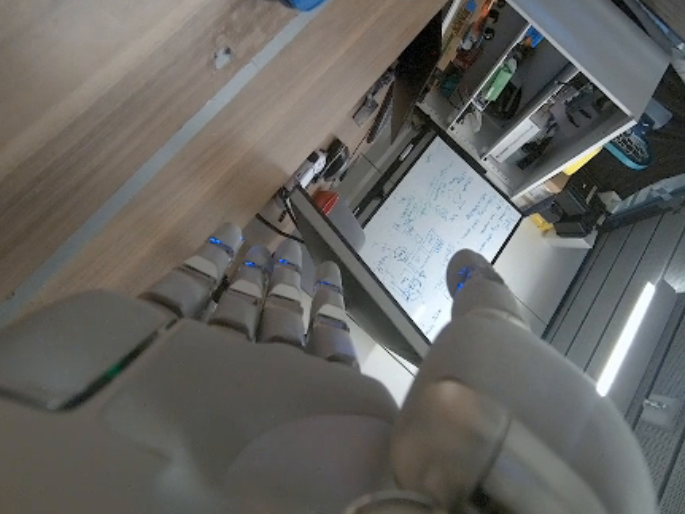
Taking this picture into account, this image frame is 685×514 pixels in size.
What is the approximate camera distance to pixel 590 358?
1866mm

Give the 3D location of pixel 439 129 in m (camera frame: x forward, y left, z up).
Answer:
(2.138, -0.599, 0.722)

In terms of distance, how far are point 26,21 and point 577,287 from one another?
2.785 metres

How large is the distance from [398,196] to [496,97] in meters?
0.787

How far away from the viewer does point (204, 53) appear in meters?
0.221

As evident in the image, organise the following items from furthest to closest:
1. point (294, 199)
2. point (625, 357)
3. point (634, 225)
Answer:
point (634, 225)
point (625, 357)
point (294, 199)

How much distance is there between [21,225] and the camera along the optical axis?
0.194 m

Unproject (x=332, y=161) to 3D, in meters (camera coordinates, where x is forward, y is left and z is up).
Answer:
(0.939, 0.023, 0.235)

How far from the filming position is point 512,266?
2.388 meters

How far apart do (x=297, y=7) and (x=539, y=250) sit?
264.0 cm

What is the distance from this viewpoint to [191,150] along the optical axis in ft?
0.909

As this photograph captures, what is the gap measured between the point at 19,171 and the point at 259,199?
1.043 feet

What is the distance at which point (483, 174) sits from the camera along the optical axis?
2.119 m

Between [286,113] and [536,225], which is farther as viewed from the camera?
[536,225]

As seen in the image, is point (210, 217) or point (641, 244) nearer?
point (210, 217)

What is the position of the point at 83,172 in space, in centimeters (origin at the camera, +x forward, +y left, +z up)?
(20.5, 14.6, 4.4)

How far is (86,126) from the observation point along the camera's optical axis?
0.186m

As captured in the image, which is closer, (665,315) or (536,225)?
(665,315)

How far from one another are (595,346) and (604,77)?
1283 mm

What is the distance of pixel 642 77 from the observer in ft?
4.599

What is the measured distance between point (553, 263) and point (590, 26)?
146.1 cm

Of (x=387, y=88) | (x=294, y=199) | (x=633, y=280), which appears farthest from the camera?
(x=633, y=280)

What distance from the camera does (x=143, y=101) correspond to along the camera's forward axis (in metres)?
0.207
